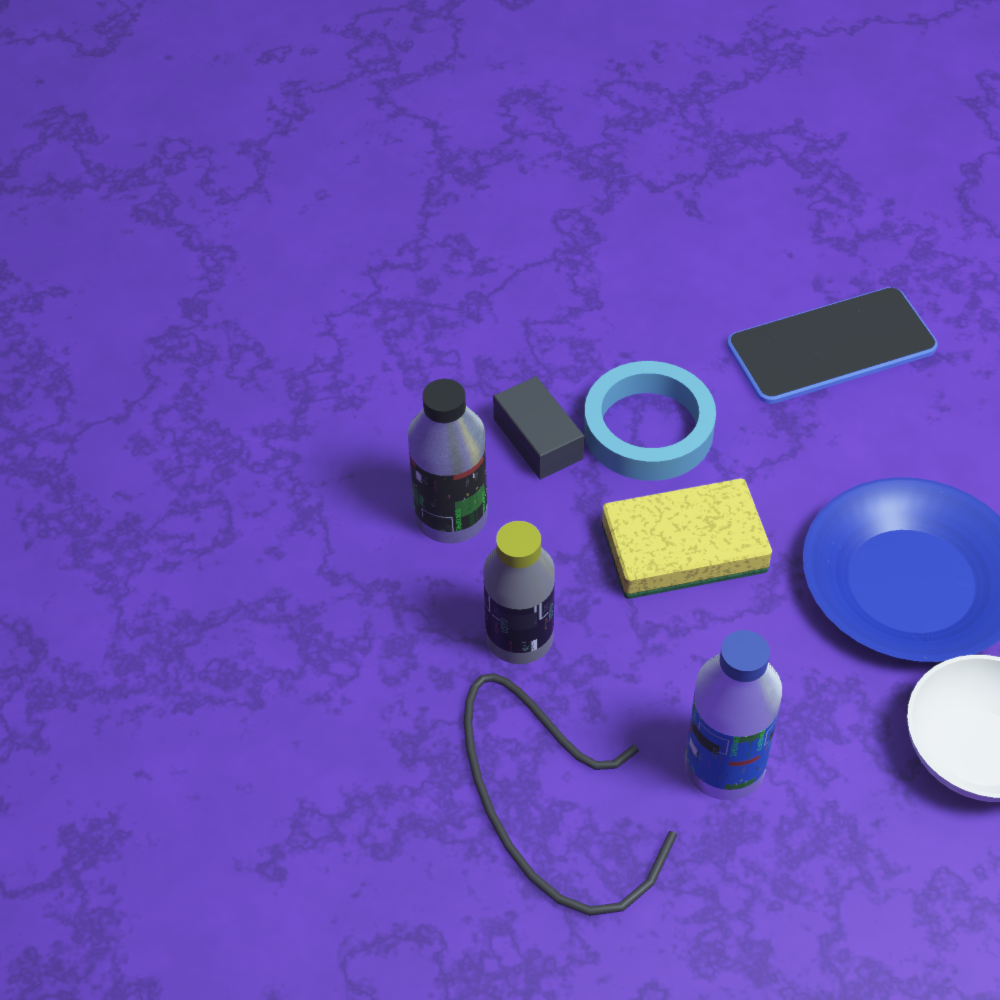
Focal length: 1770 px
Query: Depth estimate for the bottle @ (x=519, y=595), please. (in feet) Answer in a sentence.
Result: The range from the camera to the bottle @ (x=519, y=595) is 3.9 feet.
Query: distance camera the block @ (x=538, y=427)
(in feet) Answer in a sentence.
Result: Looking through the camera, the block @ (x=538, y=427) is about 4.4 feet away.
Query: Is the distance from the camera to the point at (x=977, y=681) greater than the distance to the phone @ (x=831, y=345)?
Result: No
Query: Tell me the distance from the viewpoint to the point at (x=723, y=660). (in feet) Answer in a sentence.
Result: The depth at the point at (x=723, y=660) is 3.6 feet.
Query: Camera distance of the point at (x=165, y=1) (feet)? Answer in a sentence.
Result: From the viewpoint of this photo, the point at (x=165, y=1) is 5.7 feet away.
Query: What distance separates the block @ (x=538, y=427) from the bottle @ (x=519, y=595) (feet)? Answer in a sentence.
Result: In the real scene, the block @ (x=538, y=427) and the bottle @ (x=519, y=595) are separated by 0.7 feet, point to point.
